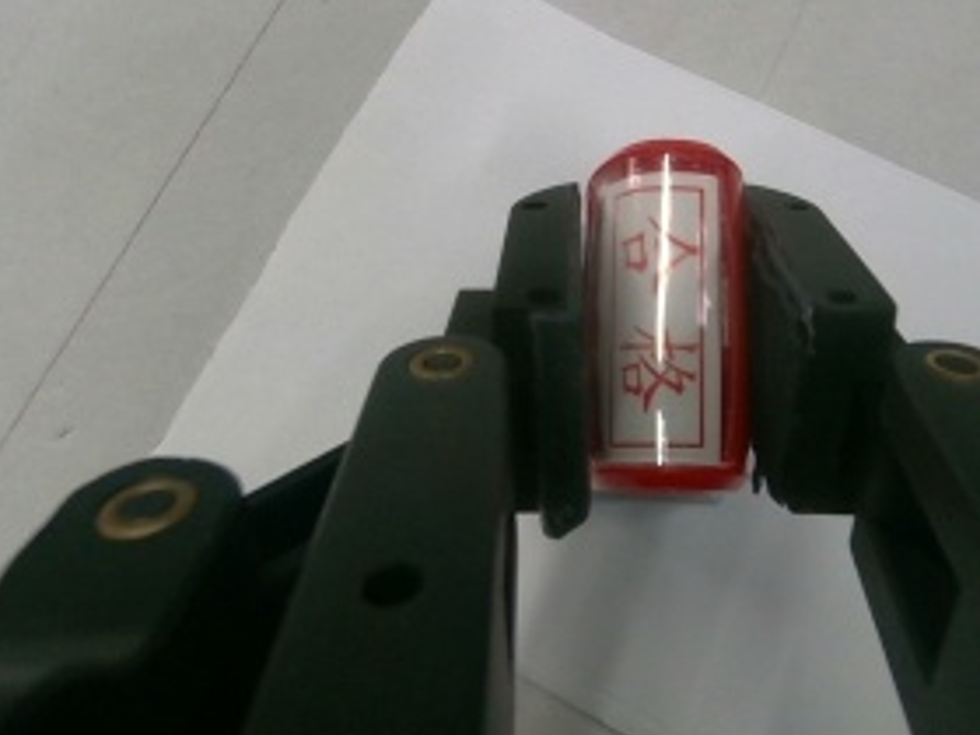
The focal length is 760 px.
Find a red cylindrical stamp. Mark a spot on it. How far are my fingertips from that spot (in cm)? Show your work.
Where the fingertips would meet: at (639, 292), depth ~ 10.8 cm
Red cylindrical stamp: at (663, 201), depth ~ 10.4 cm
Forward = object depth - fingertip depth = 10.4 - 10.8 = -0.4 cm
Right of the fingertips ~ 0.3 cm
Down from the fingertips ~ -1.2 cm
Straight-line distance = sqrt(forward**2 + right**2 + down**2) = sqrt((-0.4)**2 + 0.3**2 + (-1.2)**2) = 1.3 cm
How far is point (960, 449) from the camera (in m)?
0.07
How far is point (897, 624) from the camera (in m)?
0.08
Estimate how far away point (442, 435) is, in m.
0.07
